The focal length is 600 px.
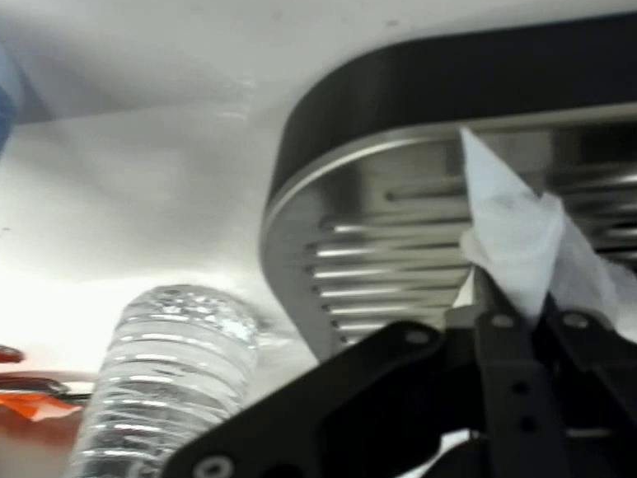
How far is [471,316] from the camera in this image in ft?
0.464

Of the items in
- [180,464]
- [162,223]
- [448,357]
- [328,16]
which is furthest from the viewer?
[162,223]

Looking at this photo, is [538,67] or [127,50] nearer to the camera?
[538,67]

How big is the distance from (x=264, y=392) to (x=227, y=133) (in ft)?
0.679

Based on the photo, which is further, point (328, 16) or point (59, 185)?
point (59, 185)

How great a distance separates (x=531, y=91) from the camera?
0.440 feet

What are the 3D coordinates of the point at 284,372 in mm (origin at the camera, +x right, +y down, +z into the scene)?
(-18, 73, 334)

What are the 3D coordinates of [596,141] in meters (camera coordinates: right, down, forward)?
(0.063, -0.022, 0.131)

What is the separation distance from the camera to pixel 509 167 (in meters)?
0.141

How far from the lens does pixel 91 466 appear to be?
0.751 feet

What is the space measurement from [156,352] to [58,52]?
0.406 ft

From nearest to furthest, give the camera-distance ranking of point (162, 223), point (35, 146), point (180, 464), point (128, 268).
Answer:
1. point (180, 464)
2. point (35, 146)
3. point (162, 223)
4. point (128, 268)

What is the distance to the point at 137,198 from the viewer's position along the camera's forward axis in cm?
22.8

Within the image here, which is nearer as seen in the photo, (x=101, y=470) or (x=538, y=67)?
(x=538, y=67)

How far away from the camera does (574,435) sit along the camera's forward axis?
0.312 ft

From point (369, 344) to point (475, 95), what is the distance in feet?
0.210

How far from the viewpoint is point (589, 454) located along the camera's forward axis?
0.289 feet

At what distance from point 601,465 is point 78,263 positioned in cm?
23.4

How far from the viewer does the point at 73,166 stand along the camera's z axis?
0.218m

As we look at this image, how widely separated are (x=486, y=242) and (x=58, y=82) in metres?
0.133

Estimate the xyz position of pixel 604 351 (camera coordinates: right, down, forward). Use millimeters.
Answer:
(55, 22, 111)

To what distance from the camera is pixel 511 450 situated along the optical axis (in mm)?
80

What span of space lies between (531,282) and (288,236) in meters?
0.070
